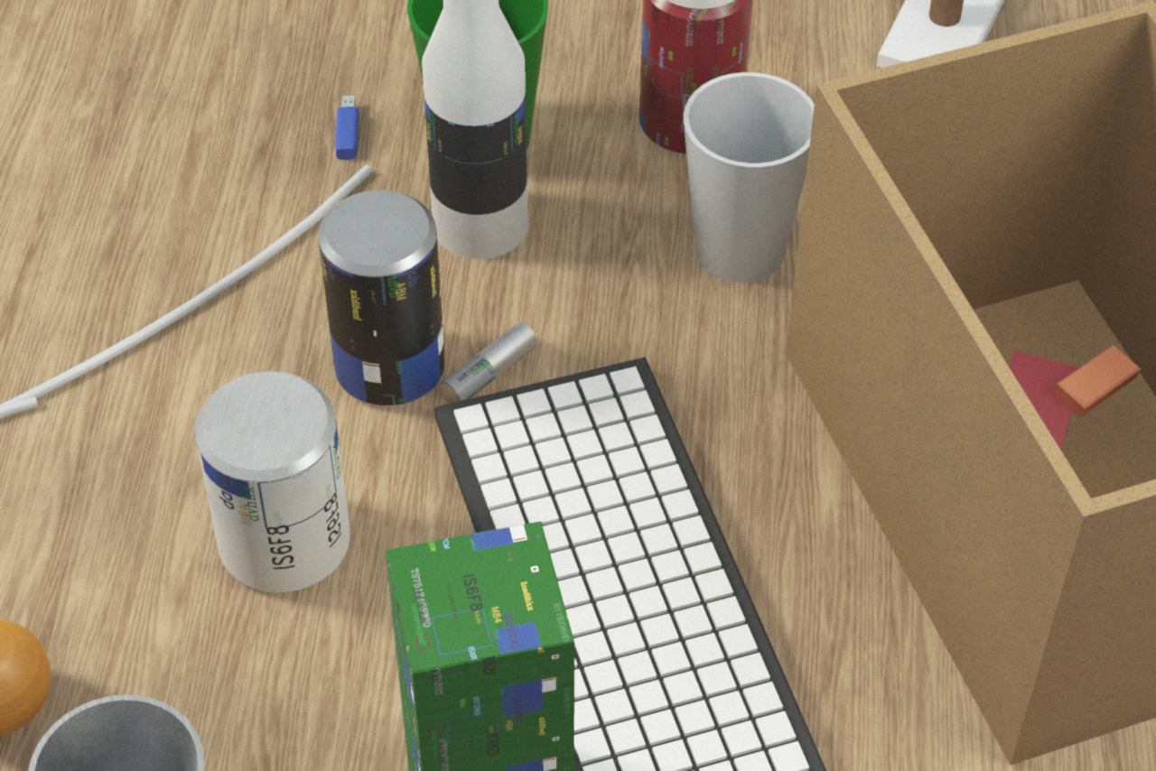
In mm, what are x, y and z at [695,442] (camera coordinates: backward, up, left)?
(-1329, -33, -69)

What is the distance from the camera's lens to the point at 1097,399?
1279mm

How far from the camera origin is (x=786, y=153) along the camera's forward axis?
1388mm

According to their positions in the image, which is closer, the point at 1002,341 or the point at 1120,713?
the point at 1120,713

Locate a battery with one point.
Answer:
[489,364]

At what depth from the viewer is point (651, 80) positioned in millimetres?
1442

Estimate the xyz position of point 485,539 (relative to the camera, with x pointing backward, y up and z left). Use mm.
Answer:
(-1026, -69, 42)

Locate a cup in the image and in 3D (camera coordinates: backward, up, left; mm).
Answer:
(745, 194), at (-1336, 112, -98)

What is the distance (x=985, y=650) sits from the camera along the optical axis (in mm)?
1183

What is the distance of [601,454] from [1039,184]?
298 mm

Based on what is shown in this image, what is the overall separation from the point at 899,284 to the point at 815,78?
1.289 feet

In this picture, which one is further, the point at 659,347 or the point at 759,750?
the point at 659,347

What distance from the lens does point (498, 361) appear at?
134.7cm

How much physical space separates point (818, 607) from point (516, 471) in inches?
7.36

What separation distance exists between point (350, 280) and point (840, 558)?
1.030 ft

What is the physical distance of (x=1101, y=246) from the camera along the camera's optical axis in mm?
1365

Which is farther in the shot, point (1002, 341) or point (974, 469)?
point (1002, 341)

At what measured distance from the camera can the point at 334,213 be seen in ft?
4.188

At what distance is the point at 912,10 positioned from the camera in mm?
1548
